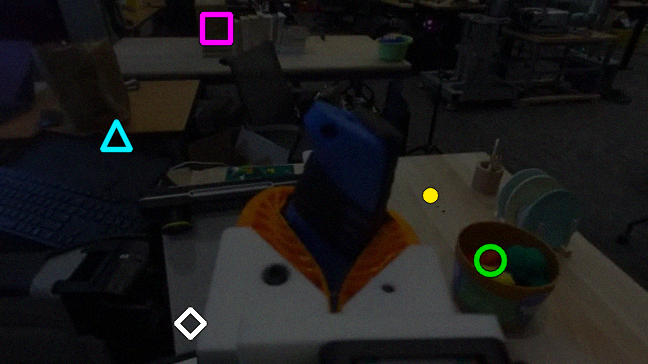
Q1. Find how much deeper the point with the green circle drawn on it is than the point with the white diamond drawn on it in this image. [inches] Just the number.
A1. 11.4

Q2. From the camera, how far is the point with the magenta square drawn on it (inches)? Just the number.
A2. 90.6

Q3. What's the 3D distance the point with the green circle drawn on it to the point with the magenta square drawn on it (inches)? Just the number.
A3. 88.2

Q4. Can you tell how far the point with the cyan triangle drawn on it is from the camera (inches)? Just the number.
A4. 50.0

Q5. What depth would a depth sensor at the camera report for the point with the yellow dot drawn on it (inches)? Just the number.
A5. 32.3

